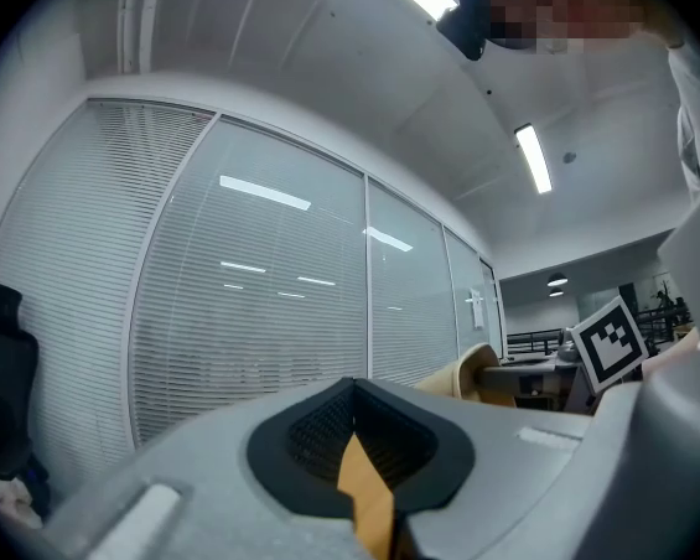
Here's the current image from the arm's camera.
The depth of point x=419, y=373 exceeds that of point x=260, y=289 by 16.4 inches.
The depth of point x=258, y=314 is 28.7 inches.
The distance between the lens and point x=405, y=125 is 76.7 inches.
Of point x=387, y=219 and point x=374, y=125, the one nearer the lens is point x=387, y=219.
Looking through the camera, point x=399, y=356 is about 43.5 inches away.
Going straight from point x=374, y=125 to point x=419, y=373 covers 96.3 inches.
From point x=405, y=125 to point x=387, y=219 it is 65.5 inches.
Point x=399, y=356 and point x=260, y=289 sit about 35.3 inches from each other.
